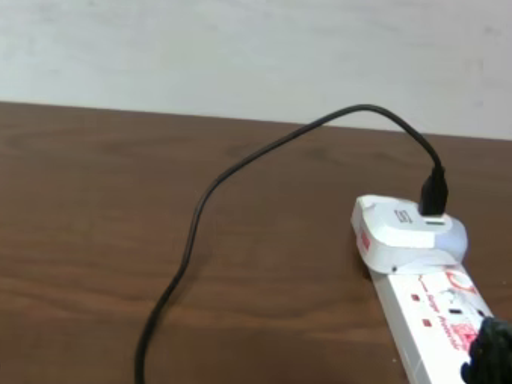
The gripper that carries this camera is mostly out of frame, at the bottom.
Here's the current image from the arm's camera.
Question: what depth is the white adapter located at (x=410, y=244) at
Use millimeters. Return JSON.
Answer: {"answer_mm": 324}

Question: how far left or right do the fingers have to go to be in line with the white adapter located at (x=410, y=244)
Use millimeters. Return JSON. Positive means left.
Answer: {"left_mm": -129}

